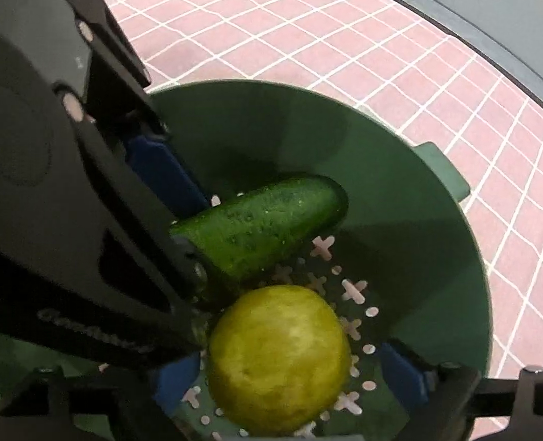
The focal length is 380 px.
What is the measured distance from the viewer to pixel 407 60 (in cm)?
33.7

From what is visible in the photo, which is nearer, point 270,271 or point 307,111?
point 307,111

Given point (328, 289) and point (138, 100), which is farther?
point (328, 289)

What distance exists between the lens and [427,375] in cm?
9.0

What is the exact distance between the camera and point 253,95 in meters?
0.177

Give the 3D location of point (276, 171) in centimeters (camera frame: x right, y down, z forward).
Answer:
(0.3, -2.7, 20.6)

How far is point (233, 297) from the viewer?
162mm

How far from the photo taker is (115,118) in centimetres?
13.7

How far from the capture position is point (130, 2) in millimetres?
338

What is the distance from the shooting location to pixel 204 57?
0.979 feet

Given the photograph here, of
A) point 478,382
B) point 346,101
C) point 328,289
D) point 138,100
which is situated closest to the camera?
point 478,382

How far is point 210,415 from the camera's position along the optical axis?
0.568ft

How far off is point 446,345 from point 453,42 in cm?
37.1

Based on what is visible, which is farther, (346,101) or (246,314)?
(346,101)

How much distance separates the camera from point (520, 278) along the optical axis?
0.768 ft

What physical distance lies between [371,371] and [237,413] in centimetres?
8.0

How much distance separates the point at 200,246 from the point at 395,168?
0.309 ft

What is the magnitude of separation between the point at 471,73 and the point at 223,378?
0.379m

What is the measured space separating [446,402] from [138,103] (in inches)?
5.47

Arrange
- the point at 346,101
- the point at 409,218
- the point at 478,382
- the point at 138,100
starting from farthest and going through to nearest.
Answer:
the point at 346,101
the point at 409,218
the point at 138,100
the point at 478,382

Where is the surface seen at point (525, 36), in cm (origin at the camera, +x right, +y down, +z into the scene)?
(95.1, -73.9, 111.1)

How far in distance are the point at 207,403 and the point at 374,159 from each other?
0.146 m

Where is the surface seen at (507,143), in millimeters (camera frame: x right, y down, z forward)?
(215, -76, 302)
